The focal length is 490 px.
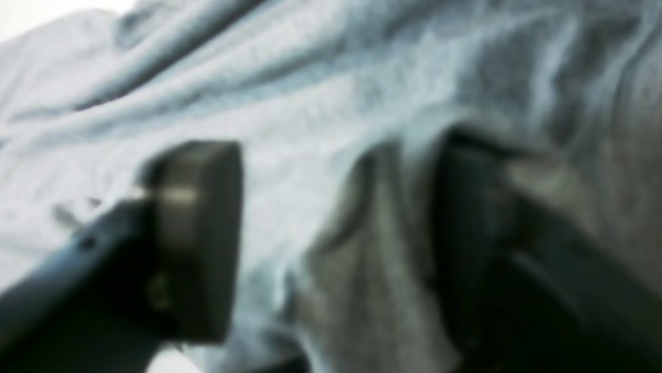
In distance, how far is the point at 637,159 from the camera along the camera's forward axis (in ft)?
0.44

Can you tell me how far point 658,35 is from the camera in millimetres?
137

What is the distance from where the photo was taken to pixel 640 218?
13.1 centimetres

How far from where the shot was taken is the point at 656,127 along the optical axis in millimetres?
132
